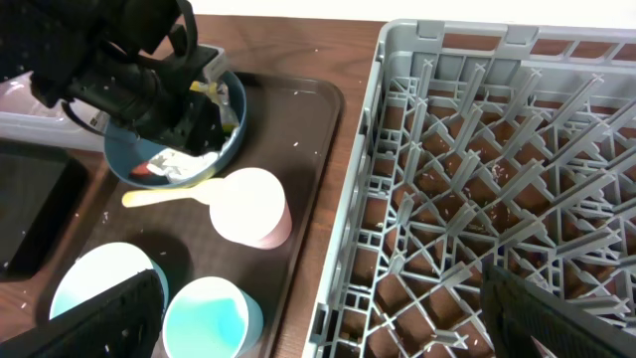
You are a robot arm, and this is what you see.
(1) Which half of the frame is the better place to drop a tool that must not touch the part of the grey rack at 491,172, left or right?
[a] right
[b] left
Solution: b
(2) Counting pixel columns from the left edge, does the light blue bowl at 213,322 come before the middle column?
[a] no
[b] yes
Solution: b
